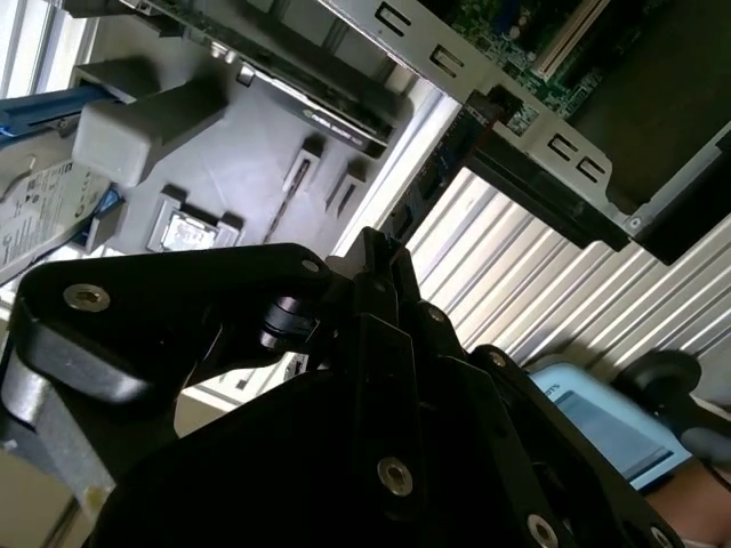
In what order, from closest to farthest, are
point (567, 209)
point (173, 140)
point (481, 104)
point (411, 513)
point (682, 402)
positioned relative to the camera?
point (411, 513), point (481, 104), point (567, 209), point (173, 140), point (682, 402)

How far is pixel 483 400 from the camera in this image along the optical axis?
0.087 metres

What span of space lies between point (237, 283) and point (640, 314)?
42.4 centimetres

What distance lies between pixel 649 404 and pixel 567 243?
0.640 ft

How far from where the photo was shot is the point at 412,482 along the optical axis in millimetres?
63

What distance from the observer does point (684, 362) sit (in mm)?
436

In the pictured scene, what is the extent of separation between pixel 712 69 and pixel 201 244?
0.337 metres

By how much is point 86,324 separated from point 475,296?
359 mm

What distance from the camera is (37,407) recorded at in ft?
0.228

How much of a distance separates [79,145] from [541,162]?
190 millimetres

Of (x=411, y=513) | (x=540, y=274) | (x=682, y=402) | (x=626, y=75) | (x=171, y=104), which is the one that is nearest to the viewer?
(x=411, y=513)

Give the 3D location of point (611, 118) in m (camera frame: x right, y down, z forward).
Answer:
(0.152, -0.096, 0.276)

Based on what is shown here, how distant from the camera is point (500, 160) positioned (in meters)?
0.185

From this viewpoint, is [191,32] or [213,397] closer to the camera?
[191,32]

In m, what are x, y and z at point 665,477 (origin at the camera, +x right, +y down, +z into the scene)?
(0.403, 0.274, 0.599)

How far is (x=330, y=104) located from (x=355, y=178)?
0.076 m

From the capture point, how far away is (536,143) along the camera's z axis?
0.537 ft

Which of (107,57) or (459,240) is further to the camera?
(459,240)

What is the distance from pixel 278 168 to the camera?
334 millimetres

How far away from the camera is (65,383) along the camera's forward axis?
0.221ft

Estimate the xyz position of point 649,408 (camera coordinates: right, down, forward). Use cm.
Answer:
(27.6, 13.1, 43.3)

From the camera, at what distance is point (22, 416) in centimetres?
7.3

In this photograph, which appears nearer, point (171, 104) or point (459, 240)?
point (171, 104)
